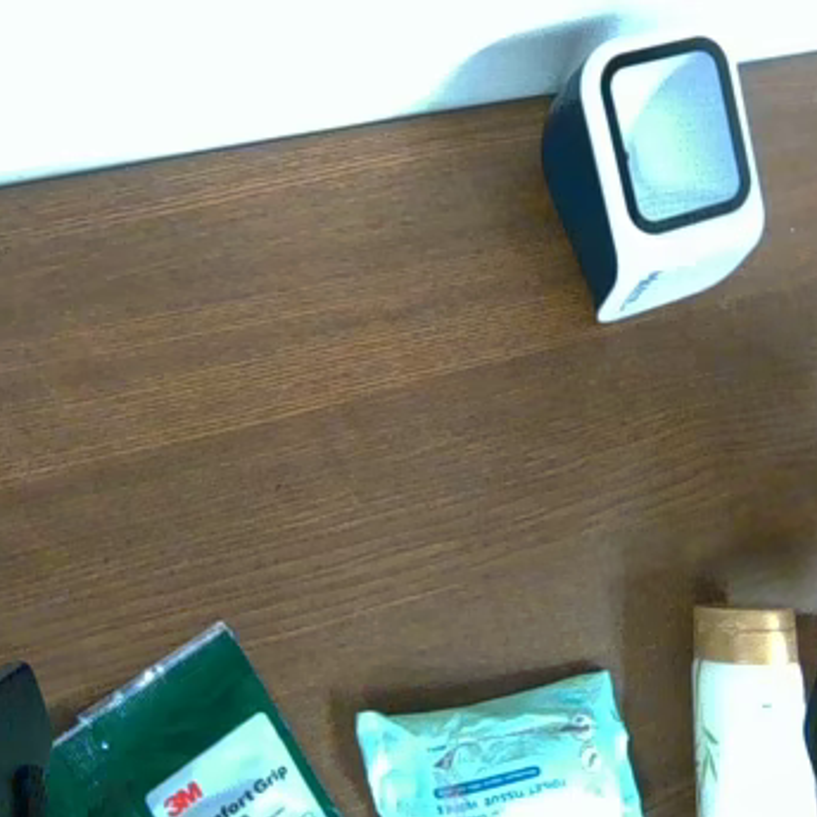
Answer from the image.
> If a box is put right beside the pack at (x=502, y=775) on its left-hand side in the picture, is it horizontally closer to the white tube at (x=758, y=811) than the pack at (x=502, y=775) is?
no
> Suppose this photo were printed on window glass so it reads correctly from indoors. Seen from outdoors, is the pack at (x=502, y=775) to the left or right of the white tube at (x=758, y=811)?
right
